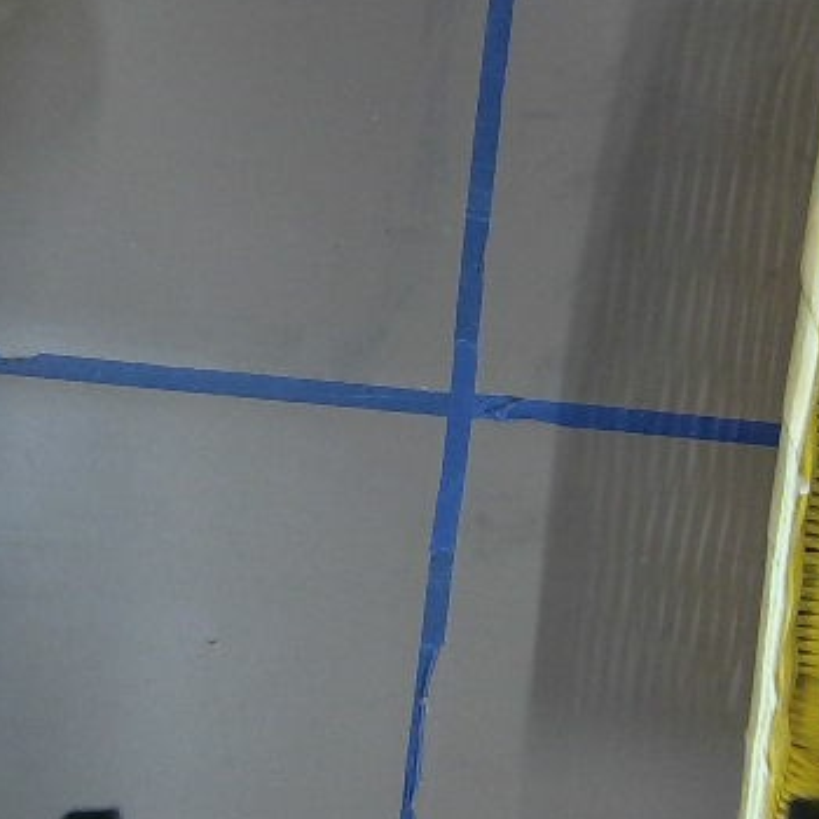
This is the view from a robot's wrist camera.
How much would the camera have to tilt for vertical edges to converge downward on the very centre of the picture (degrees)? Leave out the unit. 6
